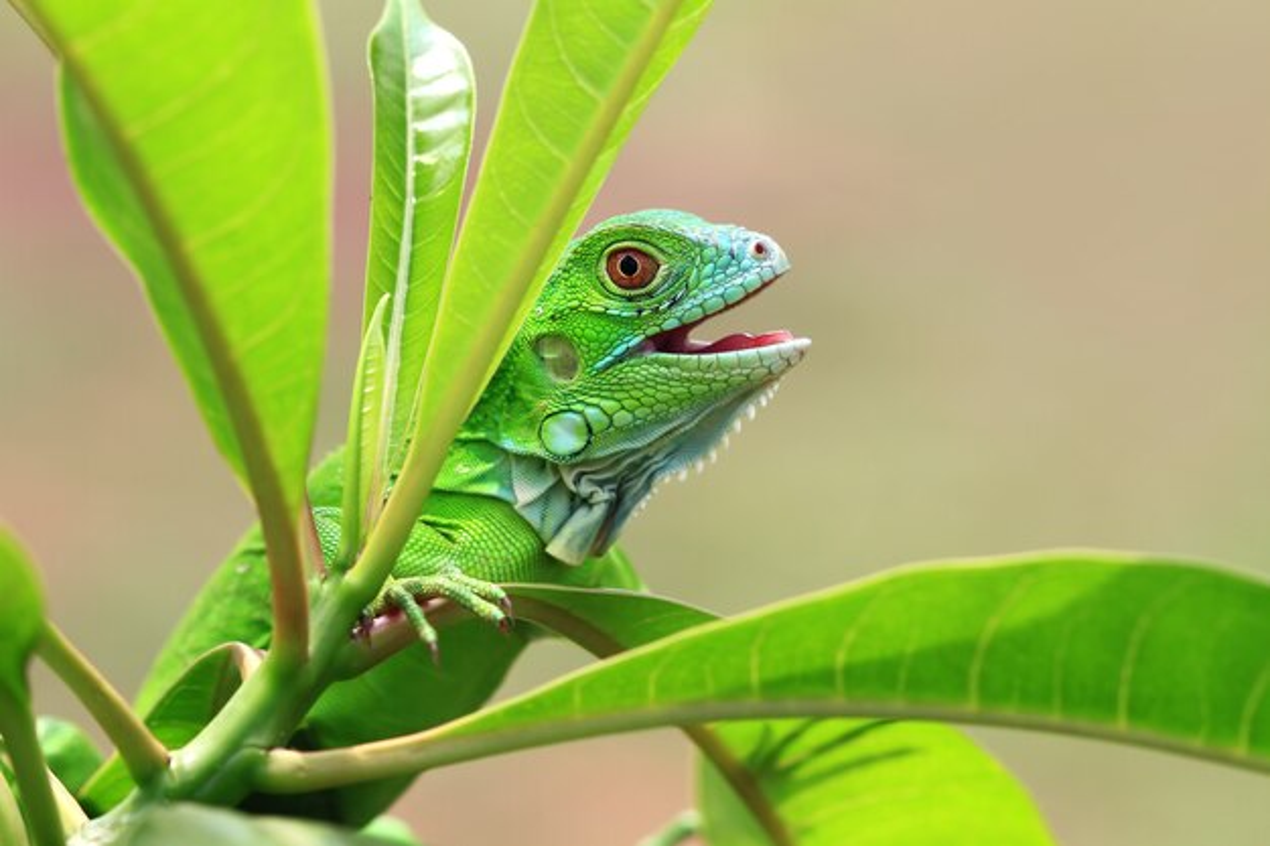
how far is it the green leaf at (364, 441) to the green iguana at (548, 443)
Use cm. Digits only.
10.7
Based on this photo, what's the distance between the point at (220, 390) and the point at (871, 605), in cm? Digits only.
7.9
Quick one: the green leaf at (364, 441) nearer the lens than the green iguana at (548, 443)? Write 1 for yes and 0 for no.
1
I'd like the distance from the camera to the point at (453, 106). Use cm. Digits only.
34.2
